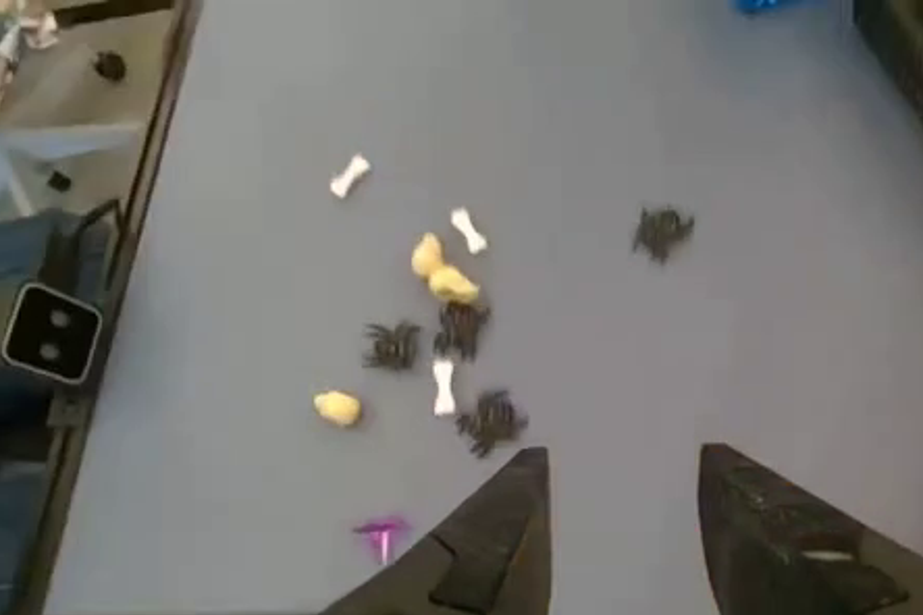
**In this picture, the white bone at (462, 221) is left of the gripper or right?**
left

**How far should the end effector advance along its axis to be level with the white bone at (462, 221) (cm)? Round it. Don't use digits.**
twenty-six centimetres

